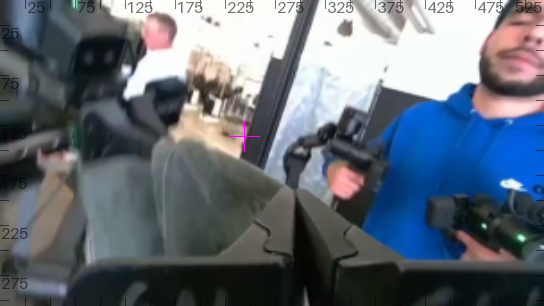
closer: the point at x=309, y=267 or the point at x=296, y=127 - The point at x=309, y=267
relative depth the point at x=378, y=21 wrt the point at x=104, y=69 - 3.20 metres
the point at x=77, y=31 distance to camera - 0.21 metres
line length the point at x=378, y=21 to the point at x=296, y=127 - 1.96 metres
